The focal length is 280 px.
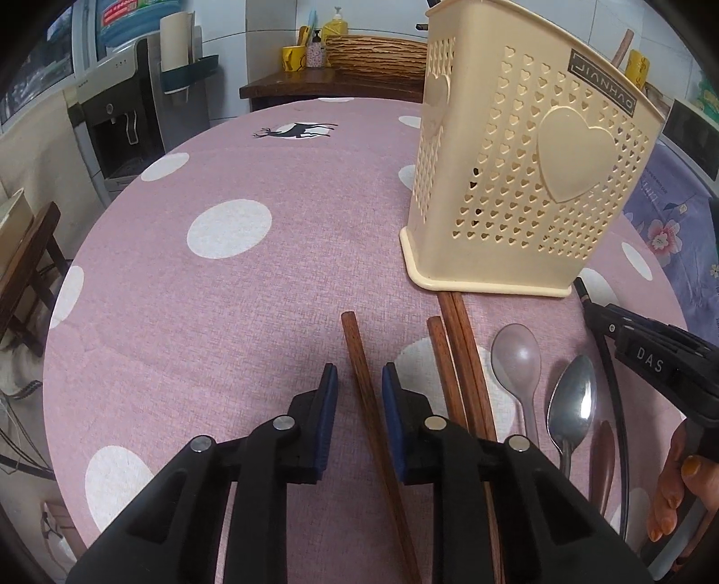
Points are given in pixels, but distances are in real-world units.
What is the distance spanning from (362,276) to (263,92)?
73.0cm

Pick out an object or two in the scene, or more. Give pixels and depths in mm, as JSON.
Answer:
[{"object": "reddish-brown wooden chopstick", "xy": [360, 360], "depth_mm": 136}, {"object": "cream heart-perforated utensil holder", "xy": [517, 180], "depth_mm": 103}, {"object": "pink dotted tablecloth", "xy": [225, 292], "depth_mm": 153}]

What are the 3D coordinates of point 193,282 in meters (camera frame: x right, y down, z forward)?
(-0.109, -0.013, 0.156)

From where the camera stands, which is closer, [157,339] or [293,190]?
[157,339]

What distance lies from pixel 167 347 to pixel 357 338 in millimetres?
110

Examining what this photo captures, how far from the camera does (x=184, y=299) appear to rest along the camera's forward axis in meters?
0.148

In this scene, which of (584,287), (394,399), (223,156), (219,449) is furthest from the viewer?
(223,156)

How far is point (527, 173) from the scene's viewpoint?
101 mm

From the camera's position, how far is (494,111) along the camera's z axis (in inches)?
3.18

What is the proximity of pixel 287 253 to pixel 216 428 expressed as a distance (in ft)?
0.380

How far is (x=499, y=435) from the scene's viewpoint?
116 millimetres

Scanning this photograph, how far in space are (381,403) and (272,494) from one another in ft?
0.262

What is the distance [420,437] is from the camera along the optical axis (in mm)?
75

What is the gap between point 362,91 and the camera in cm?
54.7

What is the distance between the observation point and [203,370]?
124 mm

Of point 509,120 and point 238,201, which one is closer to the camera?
point 509,120

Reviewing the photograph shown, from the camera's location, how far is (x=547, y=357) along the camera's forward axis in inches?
5.65

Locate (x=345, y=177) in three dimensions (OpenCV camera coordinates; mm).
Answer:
(-13, -115, 236)
